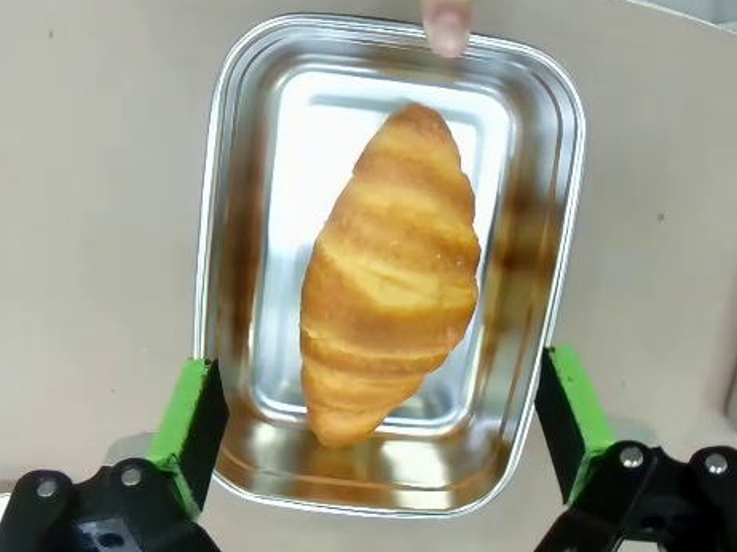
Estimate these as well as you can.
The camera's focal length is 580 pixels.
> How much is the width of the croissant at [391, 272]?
That'd be about 0.066m.
